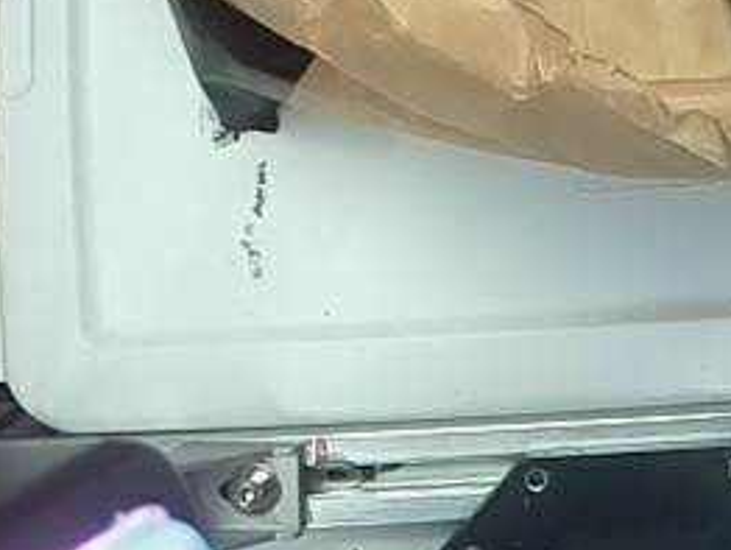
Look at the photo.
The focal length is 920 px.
Q: How far is the spot at (32, 358) from me, looking through this camera, in centimeters? Digits only.
A: 31.9
Q: Give me the depth of the spot at (269, 163). (in centimeters) Digits only.
A: 30.1
Q: How far away does the spot at (277, 375) sit from the point where this was shot, in centimeters? Digits only.
A: 30.2
